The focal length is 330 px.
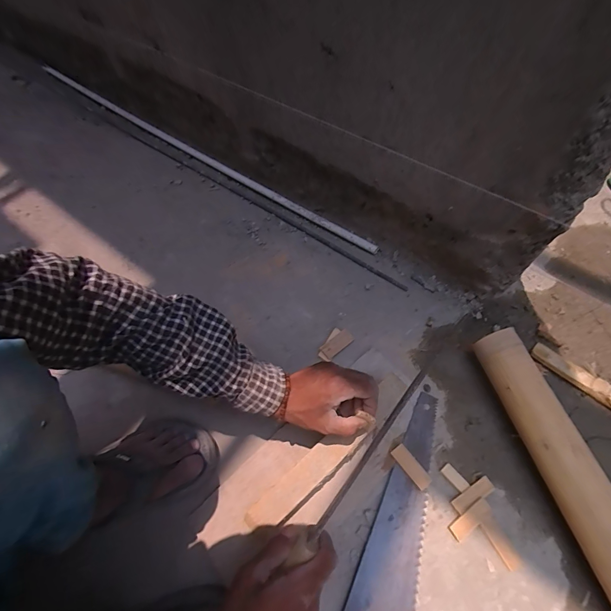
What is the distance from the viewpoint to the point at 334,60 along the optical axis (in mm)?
438

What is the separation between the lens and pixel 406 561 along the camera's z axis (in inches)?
17.24

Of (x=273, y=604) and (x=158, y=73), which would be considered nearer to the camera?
(x=273, y=604)

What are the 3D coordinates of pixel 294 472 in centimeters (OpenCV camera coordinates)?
(-1.5, 22.3, 44.4)

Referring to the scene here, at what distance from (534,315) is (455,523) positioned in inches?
14.80

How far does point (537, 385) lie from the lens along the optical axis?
1.568 ft

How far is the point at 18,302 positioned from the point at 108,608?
0.458m

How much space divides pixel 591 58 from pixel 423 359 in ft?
1.383

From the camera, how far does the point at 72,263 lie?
0.296 m

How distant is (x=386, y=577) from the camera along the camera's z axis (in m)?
0.431

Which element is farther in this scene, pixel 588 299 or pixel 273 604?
pixel 588 299

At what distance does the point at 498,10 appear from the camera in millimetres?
303

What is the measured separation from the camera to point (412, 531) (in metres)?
0.454

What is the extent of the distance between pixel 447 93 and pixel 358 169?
0.605 ft

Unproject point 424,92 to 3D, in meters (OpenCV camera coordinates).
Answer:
(0.140, -0.251, 0.393)

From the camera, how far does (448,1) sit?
0.326 metres

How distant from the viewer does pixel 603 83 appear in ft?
0.961

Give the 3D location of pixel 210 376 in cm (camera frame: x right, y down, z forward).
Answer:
(-10.8, 8.0, 37.7)

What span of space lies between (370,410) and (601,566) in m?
0.328

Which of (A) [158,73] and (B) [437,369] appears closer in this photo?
(B) [437,369]

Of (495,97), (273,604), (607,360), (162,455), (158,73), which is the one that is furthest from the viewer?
(158,73)

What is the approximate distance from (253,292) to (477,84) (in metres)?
0.460

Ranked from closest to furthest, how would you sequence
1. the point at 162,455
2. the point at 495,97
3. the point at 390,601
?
the point at 495,97, the point at 390,601, the point at 162,455
